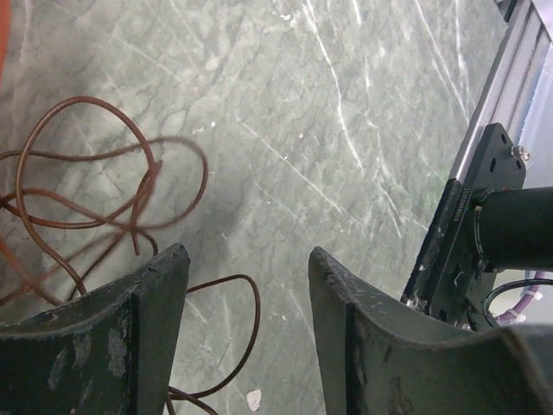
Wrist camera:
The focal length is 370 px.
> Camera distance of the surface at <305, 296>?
8 inches
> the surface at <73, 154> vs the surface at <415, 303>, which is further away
The surface at <415, 303>
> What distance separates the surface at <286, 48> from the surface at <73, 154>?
5 inches
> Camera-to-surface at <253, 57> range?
8 inches
